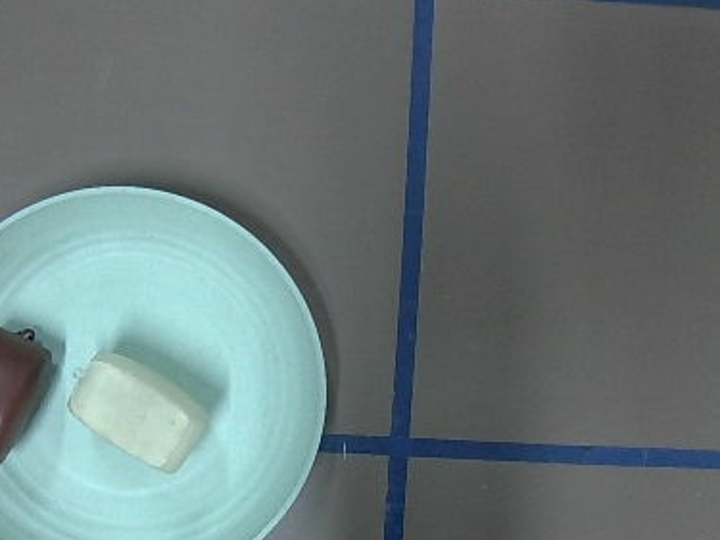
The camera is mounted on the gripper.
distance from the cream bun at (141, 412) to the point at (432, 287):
6.4 in
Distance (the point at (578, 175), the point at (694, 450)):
6.2 in
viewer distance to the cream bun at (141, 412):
16.2 in
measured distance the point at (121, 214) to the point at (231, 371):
3.8 in
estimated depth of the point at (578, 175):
18.5 in
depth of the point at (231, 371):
18.0 in
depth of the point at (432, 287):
18.3 in
